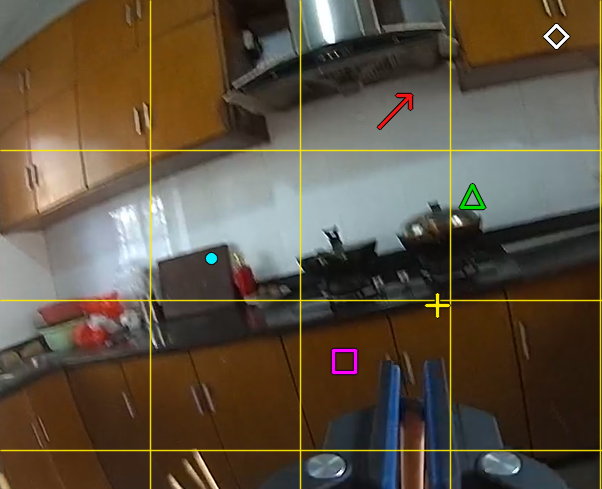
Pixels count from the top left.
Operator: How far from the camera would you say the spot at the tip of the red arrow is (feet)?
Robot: 6.3
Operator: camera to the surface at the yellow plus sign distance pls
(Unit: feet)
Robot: 4.6
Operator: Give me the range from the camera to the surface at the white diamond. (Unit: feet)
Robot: 4.5
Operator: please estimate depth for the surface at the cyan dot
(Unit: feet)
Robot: 7.2
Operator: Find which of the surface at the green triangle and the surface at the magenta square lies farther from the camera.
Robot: surface at the green triangle
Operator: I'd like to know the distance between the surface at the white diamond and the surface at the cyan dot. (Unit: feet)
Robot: 5.7
